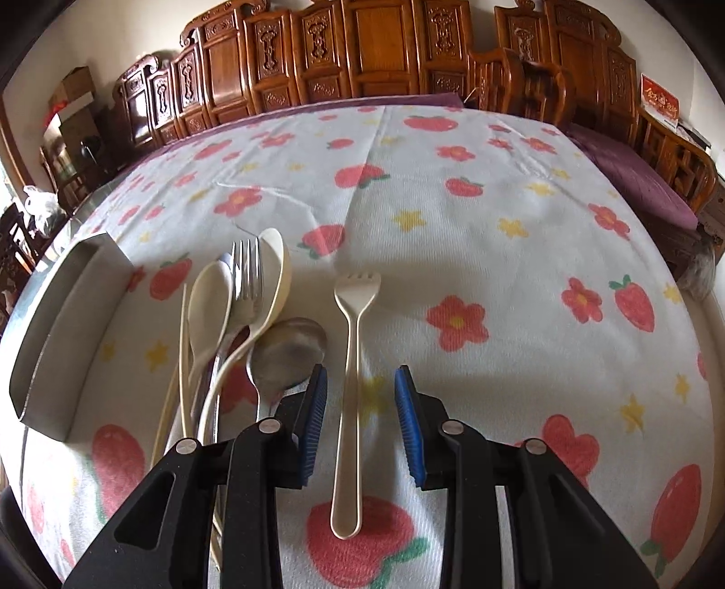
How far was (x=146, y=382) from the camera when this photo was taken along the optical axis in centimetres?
14.7

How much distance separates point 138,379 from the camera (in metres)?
0.148

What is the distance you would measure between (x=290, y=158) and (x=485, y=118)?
324mm

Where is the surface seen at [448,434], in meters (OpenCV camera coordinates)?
(0.026, 0.038, 0.074)

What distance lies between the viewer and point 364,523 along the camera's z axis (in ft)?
0.311

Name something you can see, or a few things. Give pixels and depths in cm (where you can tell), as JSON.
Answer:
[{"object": "metal spoon", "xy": [288, 351], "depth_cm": 14.6}, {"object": "smaller cream spoon", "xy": [209, 308], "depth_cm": 15.7}, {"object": "tablecloth", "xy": [476, 218], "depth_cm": 19.8}, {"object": "metal fork", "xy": [247, 277], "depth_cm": 16.3}, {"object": "large cream spoon", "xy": [274, 267]}, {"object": "cream plastic fork", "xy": [352, 390], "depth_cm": 13.2}]

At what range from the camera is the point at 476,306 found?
0.152 meters

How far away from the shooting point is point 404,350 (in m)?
0.143

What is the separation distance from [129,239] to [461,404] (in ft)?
1.337

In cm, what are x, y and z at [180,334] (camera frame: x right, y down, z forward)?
(-12.7, 2.0, 16.7)

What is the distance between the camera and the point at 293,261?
191mm

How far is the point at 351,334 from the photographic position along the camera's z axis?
142mm

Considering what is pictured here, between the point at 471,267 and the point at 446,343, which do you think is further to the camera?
the point at 471,267

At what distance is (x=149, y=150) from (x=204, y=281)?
5.776 feet

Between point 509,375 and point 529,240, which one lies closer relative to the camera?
point 509,375

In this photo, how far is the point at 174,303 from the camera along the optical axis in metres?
0.185

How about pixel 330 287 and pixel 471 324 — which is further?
pixel 330 287

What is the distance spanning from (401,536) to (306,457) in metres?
0.068
